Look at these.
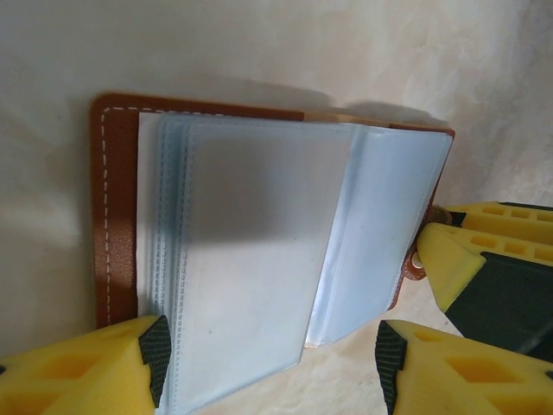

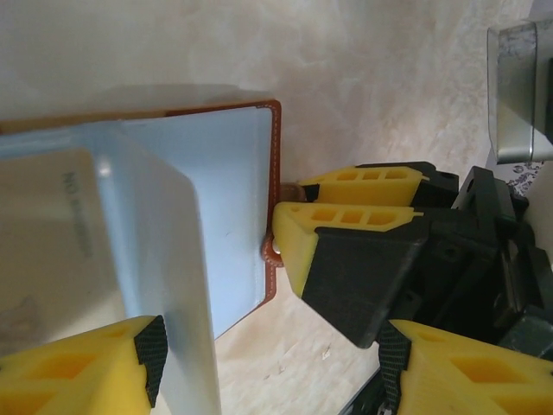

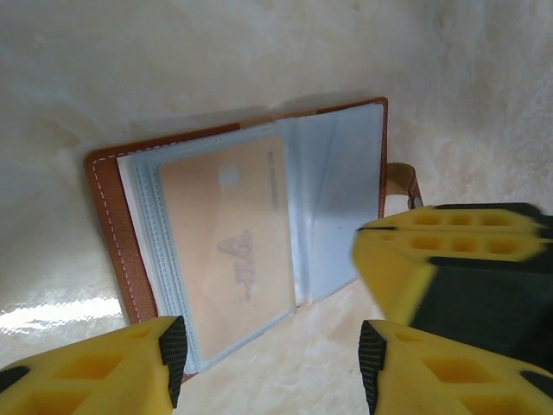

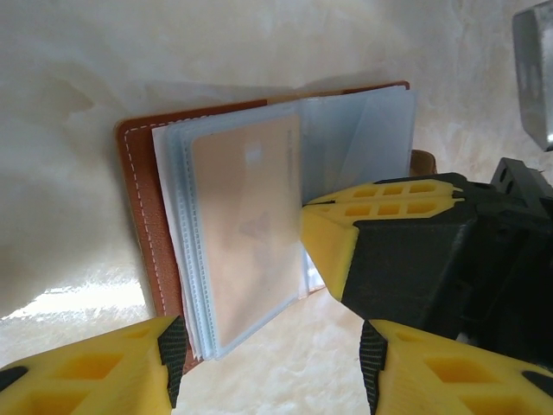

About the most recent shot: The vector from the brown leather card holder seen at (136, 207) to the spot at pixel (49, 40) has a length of 5 cm.
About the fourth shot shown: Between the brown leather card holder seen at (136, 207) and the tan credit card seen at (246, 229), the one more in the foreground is the brown leather card holder.
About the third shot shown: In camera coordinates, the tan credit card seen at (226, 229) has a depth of 14 cm.
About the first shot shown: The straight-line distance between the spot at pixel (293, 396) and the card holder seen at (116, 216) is 14 cm.
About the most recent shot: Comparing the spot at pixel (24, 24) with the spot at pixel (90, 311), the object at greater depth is the spot at pixel (90, 311).
